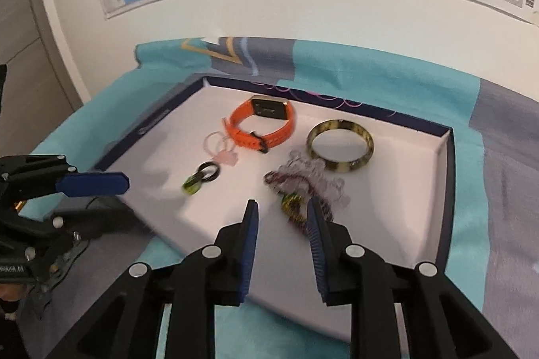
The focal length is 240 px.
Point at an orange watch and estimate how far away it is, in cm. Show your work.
Location: (274, 107)
Edges: (235, 142), (290, 103)
Apparent span = √((290 − 235)² + (142 − 103)²) = 67 px
True span ≈ 6.8 cm
Depth = focal length × true span ÷ apparent span = 240 × 6.8 ÷ 67 = 24.4 cm
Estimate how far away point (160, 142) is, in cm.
25.7
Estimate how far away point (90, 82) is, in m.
0.926
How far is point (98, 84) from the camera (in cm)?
86.9
